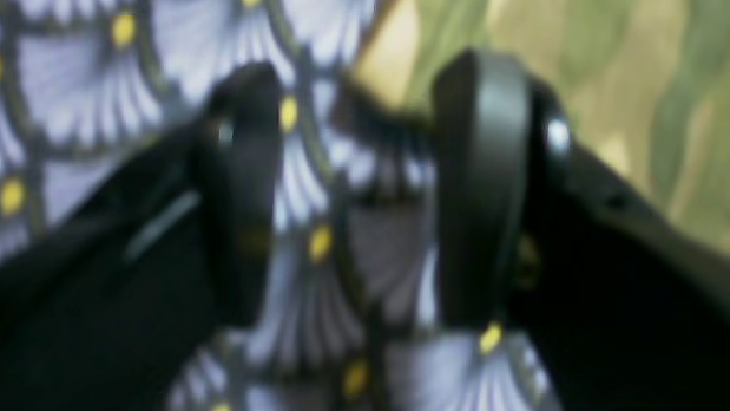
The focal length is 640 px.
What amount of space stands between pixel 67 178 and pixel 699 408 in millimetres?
115

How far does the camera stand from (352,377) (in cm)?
13.1

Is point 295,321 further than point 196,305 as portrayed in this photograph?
Yes

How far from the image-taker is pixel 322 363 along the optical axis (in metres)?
0.13

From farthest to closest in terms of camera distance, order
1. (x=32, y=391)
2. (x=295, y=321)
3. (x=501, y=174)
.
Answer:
(x=295, y=321) > (x=501, y=174) > (x=32, y=391)

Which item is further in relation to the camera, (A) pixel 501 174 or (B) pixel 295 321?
(B) pixel 295 321

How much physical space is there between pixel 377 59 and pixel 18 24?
75mm

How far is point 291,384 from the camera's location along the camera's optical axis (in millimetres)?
130

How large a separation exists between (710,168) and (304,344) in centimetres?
9.2

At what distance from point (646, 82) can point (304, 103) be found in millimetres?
73

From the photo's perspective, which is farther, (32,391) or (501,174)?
(501,174)

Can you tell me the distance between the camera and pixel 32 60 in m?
0.13

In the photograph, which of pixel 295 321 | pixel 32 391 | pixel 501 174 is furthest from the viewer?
pixel 295 321

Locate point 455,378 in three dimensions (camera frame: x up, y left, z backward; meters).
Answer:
(-0.034, -0.018, -0.132)

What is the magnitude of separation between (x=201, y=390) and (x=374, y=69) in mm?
72

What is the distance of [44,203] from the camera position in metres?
0.13

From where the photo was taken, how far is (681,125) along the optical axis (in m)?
0.14

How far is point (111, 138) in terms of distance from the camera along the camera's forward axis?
12.9 cm

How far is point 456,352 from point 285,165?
0.05 m

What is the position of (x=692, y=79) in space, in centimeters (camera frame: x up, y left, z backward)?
(2.7, -7.1, -13.6)

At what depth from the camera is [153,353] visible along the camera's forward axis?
84 millimetres

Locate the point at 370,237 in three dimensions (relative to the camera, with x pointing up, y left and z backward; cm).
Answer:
(-0.6, -0.1, -13.3)

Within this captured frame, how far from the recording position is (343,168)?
0.13 meters
